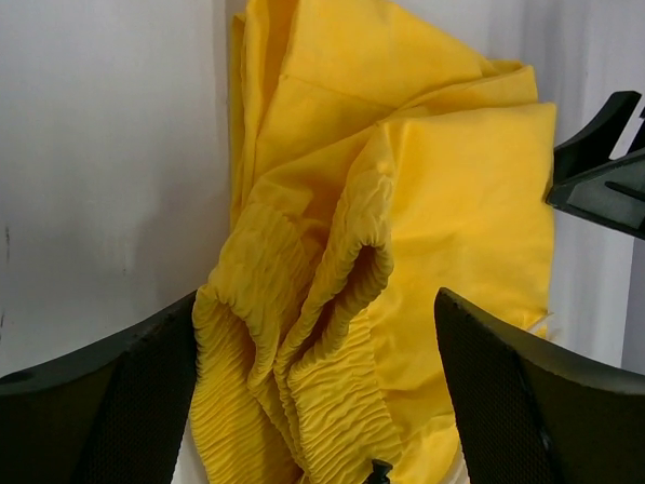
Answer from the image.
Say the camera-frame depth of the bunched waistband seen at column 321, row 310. Looks like 0.144 m.
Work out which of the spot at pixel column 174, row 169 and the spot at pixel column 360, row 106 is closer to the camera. Closer: the spot at pixel column 174, row 169
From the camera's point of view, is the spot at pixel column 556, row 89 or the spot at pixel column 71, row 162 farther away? It would be the spot at pixel column 556, row 89.
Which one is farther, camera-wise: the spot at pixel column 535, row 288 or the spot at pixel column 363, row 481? It would be the spot at pixel column 535, row 288.
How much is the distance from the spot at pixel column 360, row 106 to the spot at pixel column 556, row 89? Roughly 0.280 m.
